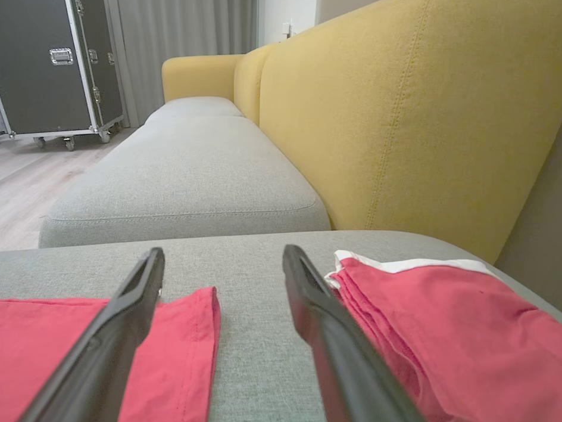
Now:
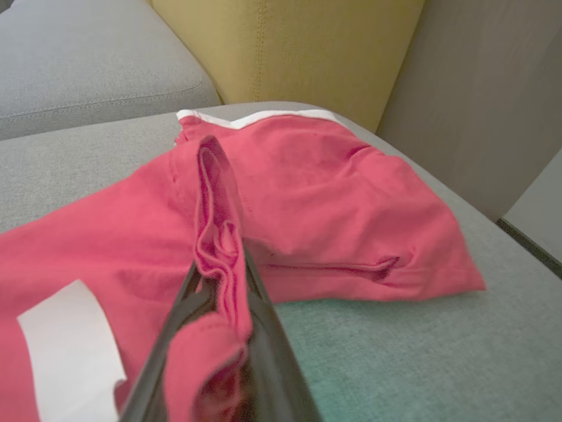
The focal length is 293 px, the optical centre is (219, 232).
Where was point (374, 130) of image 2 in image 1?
[494, 262]
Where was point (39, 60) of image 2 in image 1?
[179, 172]
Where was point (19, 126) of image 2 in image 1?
[157, 224]
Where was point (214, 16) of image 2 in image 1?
[331, 148]
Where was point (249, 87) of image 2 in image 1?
[364, 212]
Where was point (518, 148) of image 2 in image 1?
out of view
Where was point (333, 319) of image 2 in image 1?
out of view
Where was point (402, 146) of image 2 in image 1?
[530, 284]
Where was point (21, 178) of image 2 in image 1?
[185, 286]
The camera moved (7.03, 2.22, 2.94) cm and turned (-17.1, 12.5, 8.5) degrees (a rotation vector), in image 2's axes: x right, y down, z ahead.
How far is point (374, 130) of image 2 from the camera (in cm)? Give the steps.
Same point in image 1: (494, 262)
Lens distortion: too large to triangulate
Depth ≈ 58.9 cm
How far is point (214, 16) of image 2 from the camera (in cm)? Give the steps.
Same point in image 1: (331, 148)
Lens distortion: small
Without the rotation = (331, 148) rotated by (17.1, -12.5, -8.5) degrees = (252, 36)
Disparity in x = 252 − 214 = 38 px
Pixels from centre = 252 − 219 = 33 px
Depth = (focal length × move right − pixels from centre × move ahead) ÷ disparity = (293 × 7.03 − 33 × 2.94) ÷ 38 = (2059.79 − 97.02) ÷ 38 = 1962.77 ÷ 38 = 51.7 cm
